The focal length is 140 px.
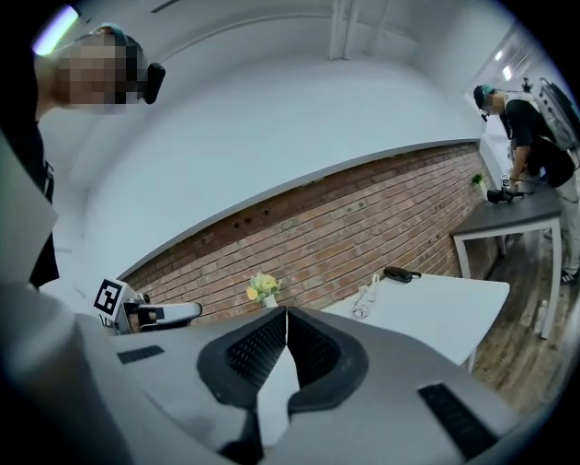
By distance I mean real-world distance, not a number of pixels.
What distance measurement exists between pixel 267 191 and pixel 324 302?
0.652 m

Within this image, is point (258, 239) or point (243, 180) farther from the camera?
point (258, 239)

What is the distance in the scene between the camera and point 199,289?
733 mm

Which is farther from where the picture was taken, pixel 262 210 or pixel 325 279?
pixel 262 210

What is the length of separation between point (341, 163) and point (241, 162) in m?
0.532

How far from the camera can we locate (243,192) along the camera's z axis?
65.9 cm

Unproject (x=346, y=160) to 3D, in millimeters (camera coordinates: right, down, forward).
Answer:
(300, -380, 660)

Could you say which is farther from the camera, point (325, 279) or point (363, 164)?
point (363, 164)

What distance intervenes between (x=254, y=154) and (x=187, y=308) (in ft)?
2.438

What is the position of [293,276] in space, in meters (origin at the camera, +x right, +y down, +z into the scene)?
(0.020, 0.236, 0.722)

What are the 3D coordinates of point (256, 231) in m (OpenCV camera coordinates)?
(-0.186, -0.005, 0.768)

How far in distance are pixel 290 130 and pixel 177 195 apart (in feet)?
2.476

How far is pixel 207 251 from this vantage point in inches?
30.12

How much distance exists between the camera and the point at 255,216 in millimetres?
781

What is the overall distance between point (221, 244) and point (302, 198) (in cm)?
54.1

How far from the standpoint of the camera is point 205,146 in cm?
70.3

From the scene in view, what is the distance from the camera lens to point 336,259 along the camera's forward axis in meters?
0.722

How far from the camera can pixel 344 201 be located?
0.767 metres

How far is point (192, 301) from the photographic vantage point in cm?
72.4

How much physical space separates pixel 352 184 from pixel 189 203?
944 millimetres

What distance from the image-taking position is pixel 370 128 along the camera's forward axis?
2.249ft
